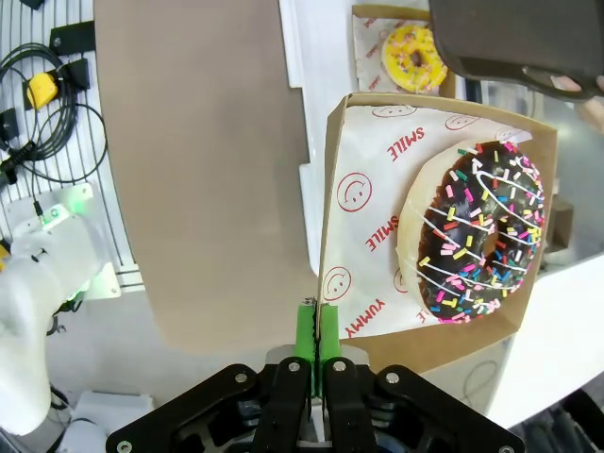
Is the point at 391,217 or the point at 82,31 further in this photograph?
the point at 82,31

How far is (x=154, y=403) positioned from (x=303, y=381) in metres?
2.02

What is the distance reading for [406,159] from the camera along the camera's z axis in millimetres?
151

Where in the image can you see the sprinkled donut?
(481,231)

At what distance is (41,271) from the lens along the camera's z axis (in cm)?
40.6

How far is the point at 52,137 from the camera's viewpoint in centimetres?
50.0

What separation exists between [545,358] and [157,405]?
1.92m

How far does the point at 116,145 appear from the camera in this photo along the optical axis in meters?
0.41

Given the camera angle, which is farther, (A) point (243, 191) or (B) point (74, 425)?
(B) point (74, 425)

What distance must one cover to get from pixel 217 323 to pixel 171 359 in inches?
50.39

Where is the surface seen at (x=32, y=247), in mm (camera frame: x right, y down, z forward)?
(-437, 21, 432)

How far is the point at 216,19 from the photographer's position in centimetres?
37.1

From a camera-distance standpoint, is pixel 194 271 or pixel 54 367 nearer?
pixel 194 271

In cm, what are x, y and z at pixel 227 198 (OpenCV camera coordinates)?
(-10.3, -5.0, 46.1)

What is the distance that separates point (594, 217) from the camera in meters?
0.63

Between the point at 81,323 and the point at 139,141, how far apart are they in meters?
1.49

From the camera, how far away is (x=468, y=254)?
141 millimetres

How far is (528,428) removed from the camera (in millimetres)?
2020
